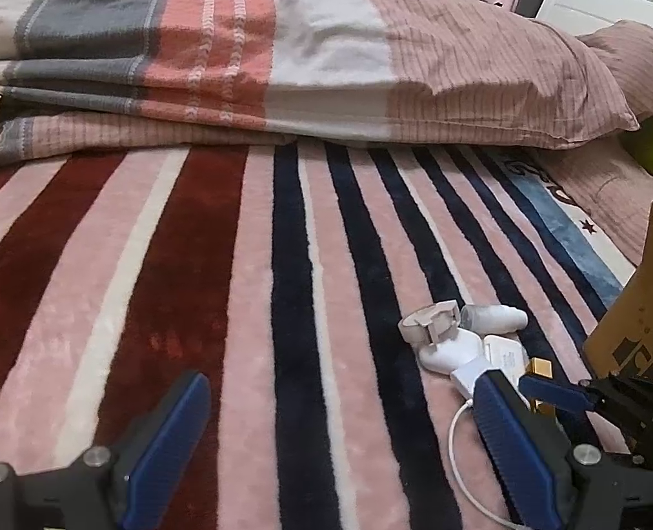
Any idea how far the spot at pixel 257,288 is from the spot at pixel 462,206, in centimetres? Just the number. 30.1
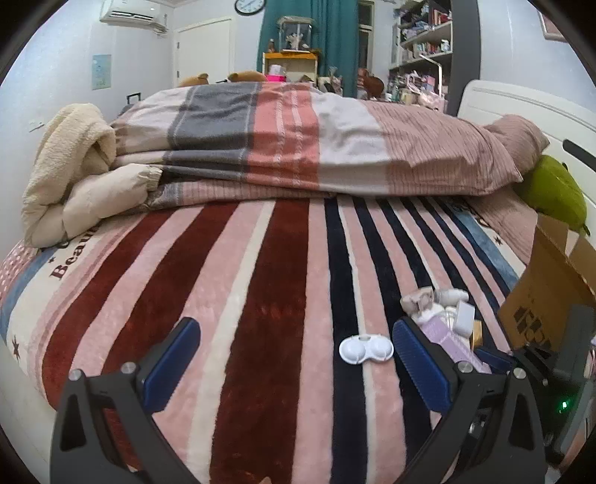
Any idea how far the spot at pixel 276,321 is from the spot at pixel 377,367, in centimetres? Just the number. 12.4
